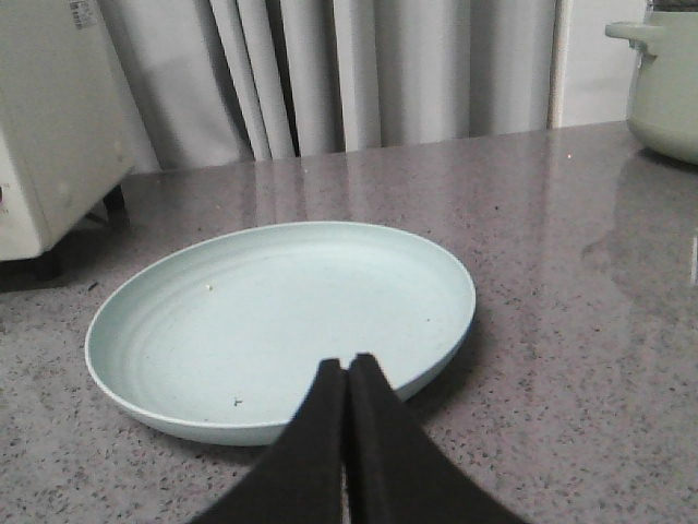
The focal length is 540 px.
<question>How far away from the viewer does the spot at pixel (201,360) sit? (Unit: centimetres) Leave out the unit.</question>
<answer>28.0</answer>
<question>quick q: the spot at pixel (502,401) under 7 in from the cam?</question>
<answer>no</answer>
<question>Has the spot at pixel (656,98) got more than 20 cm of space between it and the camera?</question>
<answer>yes</answer>
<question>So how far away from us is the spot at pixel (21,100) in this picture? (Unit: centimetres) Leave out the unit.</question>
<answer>34.4</answer>
